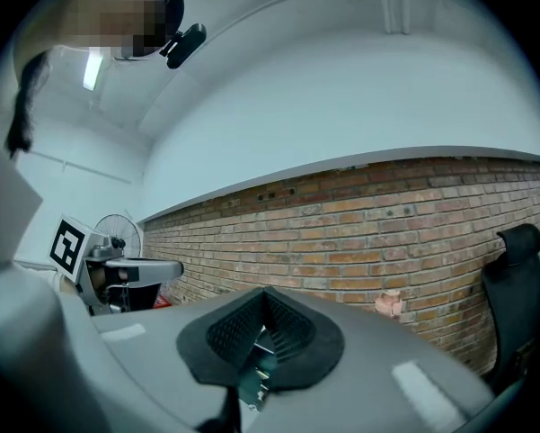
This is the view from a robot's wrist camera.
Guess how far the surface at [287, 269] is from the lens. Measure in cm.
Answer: about 66.7 cm
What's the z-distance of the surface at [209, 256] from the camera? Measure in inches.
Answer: about 37.1 in
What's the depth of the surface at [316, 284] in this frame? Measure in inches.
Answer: about 23.1 in
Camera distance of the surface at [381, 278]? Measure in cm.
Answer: about 46.8 cm
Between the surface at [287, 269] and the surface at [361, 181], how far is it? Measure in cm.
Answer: about 56.8 cm
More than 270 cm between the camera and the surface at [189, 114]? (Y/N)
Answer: N
